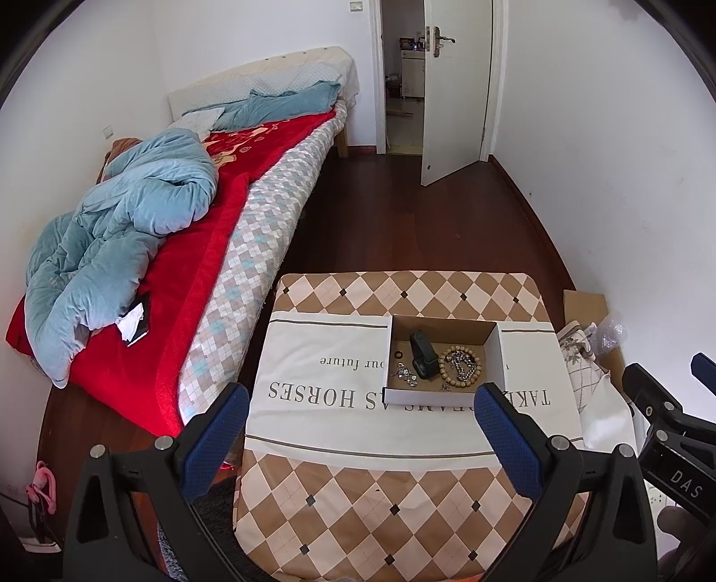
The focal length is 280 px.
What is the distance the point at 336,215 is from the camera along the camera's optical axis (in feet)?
4.90

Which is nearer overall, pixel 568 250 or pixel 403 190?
pixel 568 250

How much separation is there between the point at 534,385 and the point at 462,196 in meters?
1.48

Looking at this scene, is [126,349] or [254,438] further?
[126,349]

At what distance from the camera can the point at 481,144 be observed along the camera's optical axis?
1827mm

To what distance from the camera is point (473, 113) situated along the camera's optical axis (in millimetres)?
1514

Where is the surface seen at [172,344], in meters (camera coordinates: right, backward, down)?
(-0.356, -0.429, 0.076)

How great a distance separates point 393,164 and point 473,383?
1.91m

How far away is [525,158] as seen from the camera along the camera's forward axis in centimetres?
135.3

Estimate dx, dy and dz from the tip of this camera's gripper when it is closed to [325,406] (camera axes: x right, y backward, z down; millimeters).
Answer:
(-56, -283, 128)

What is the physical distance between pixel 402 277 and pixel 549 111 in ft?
4.62

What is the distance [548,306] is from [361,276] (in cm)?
98.5

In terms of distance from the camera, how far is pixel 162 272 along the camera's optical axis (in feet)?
1.84

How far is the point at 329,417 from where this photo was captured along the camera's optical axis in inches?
15.83

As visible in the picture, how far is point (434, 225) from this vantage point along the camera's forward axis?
55.11 inches

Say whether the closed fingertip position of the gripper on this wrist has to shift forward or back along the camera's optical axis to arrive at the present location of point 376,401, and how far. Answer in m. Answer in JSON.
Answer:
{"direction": "forward", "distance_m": 0.284}

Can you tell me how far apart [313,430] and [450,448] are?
211 millimetres

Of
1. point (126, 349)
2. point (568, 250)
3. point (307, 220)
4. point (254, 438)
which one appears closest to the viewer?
point (254, 438)

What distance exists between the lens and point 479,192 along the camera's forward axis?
161.8 centimetres

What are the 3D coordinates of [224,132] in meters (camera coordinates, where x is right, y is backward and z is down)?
(-0.927, -1.444, -1.175)

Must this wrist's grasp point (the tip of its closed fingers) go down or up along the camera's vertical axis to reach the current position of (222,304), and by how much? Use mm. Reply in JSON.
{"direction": "up", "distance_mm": 34}

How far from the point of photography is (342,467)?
352 mm

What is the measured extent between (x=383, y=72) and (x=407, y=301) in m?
1.92

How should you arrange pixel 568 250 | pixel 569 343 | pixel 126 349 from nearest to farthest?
pixel 126 349 < pixel 569 343 < pixel 568 250

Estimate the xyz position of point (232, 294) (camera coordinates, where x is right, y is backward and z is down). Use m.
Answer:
(-0.277, -0.553, -0.020)

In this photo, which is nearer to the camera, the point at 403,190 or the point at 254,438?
the point at 254,438

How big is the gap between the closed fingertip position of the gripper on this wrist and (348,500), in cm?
31.0
